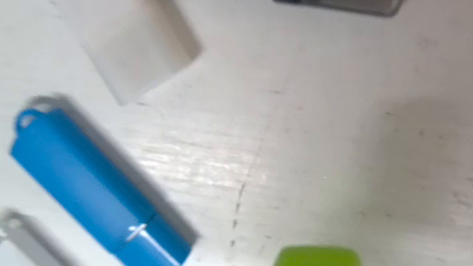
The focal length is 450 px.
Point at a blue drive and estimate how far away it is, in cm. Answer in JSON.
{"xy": [55, 151], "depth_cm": 11.2}
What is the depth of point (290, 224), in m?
0.121
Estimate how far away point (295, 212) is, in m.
0.119
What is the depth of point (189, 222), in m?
0.124
